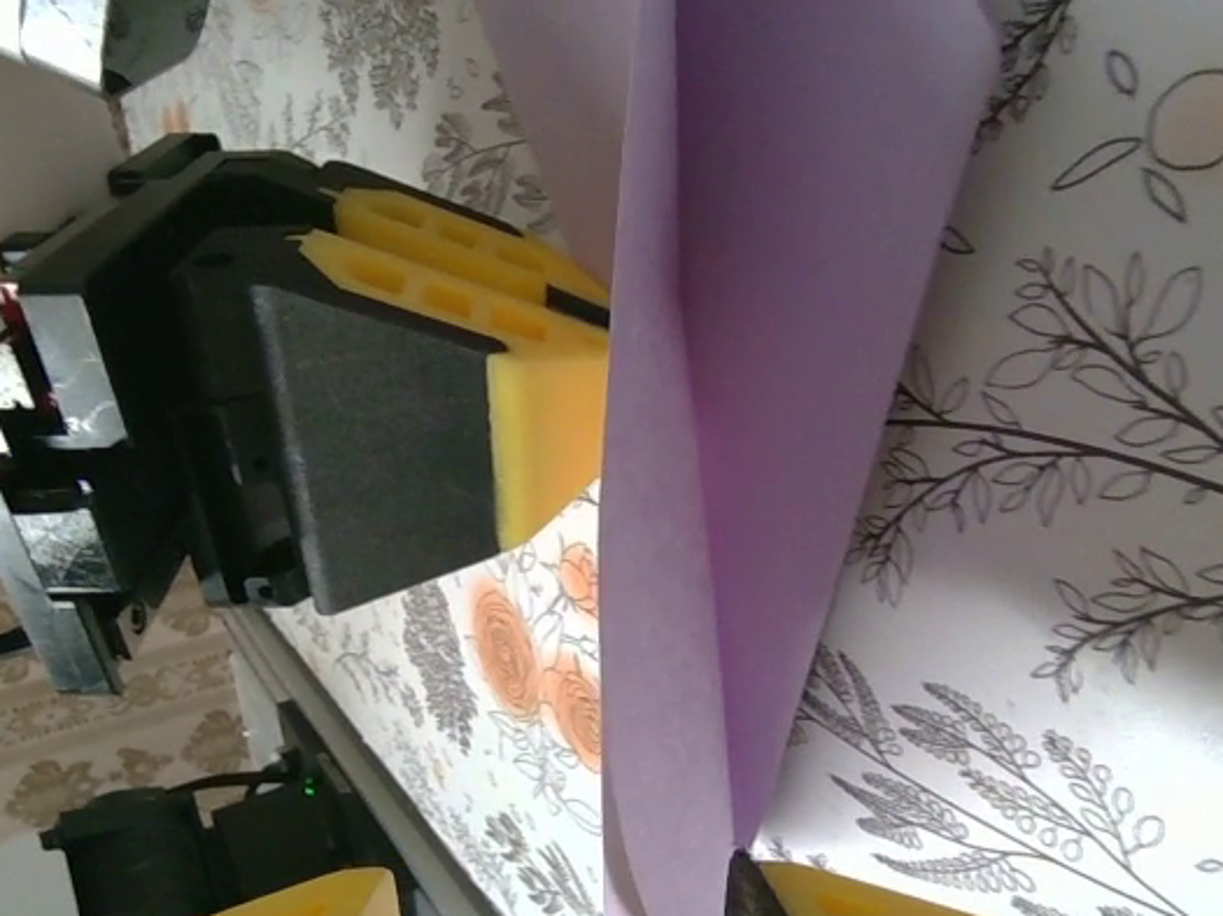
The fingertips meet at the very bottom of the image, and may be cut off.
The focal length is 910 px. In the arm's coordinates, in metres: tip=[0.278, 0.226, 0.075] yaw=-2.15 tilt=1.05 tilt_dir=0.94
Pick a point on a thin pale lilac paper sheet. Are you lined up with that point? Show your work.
Thin pale lilac paper sheet: pixel (797, 129)
Spot straight below the gripper: (982, 719)
Error right in the image ≈ -0.035 m
Error up in the image ≈ 0.075 m
Image right, in the arm's axes = (cos(yaw), sin(yaw)) = (cos(-2.15), sin(-2.15)) = (-0.547, -0.837)
Image up, in the arm's axes = (-sin(yaw), cos(yaw)) = (0.837, -0.547)
Move = error right * image right + error up * image up = -0.035 * (-0.547, -0.837) + 0.075 * (0.837, -0.547) = (0.082, -0.012) m
Target = tip + move = (0.278, 0.226) + (0.082, -0.012) = (0.360, 0.214) m
Distance to move = sqrt(0.082^2 + (-0.012)^2) = 0.083 m
Lined up (within 0.02 m)? 0.083 >= 0.02, so no
